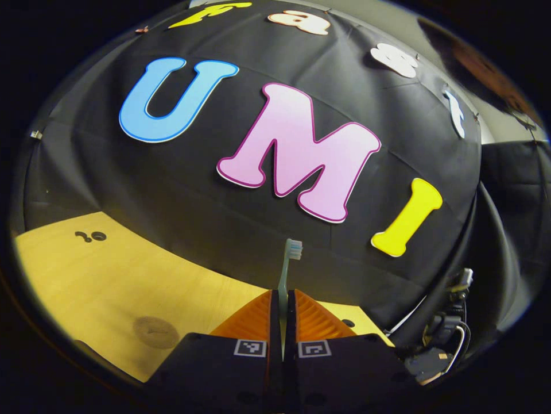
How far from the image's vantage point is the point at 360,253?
19.84 inches

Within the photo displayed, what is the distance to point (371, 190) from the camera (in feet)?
1.503

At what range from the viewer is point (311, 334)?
0.249ft

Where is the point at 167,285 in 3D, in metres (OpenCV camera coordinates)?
(-0.281, 0.225, 0.375)

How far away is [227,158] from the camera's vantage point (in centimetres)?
41.5

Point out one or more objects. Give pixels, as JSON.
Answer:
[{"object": "toothbrush", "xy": [286, 270]}]

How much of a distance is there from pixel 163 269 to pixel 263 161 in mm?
431

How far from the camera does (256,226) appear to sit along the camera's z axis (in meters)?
0.470

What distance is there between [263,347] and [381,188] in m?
0.521

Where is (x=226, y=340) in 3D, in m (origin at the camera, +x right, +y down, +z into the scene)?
(-0.025, 0.072, 0.063)

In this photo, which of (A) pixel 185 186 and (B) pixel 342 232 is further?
(B) pixel 342 232

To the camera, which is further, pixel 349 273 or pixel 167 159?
pixel 349 273

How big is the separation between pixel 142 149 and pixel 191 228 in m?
0.294

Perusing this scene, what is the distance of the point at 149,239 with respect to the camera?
0.494 metres

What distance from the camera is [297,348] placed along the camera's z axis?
0.060 metres

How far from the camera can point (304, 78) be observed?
37.9 centimetres

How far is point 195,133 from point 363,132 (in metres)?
0.434

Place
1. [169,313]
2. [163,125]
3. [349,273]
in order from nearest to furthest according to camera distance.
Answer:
[169,313], [163,125], [349,273]
